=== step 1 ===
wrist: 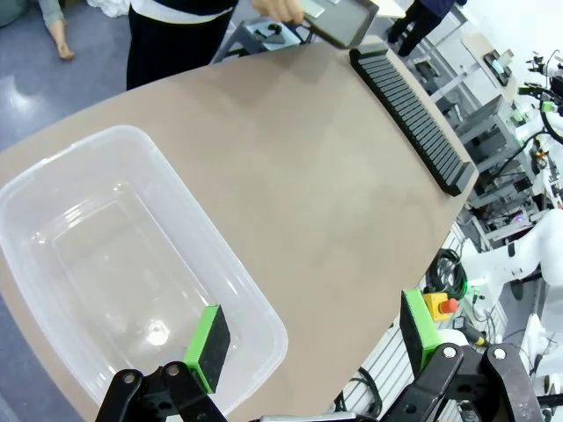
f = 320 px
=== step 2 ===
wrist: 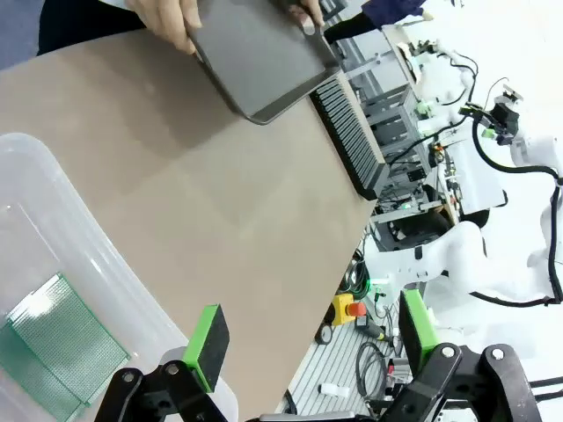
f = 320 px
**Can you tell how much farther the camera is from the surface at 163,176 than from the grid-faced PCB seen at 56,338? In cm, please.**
14.7cm

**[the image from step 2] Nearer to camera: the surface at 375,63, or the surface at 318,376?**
The surface at 318,376

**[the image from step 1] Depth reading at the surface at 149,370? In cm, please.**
34.5cm

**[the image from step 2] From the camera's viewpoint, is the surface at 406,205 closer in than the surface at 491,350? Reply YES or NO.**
NO

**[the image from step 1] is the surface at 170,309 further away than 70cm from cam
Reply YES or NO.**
NO

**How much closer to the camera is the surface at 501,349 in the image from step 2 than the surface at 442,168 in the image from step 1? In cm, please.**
70.8cm

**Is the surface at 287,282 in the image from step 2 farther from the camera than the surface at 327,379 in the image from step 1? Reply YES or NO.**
YES

